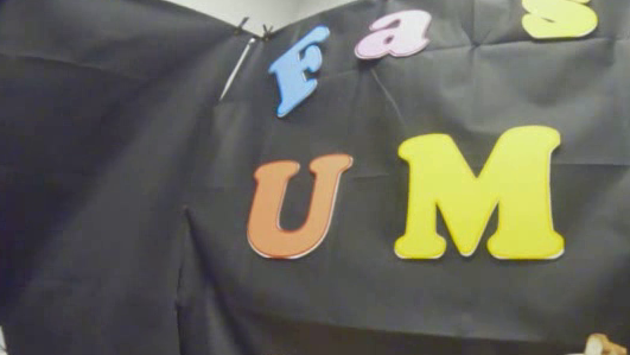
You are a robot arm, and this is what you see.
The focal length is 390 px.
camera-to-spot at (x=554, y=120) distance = 683 mm.
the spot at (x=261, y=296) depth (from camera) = 961 mm.
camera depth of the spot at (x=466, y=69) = 876 mm.
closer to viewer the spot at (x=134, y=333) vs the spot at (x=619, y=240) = The spot at (x=619, y=240).
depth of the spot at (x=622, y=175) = 551 mm.
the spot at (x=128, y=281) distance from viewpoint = 1053 mm.
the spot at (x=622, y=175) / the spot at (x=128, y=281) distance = 1265 mm.
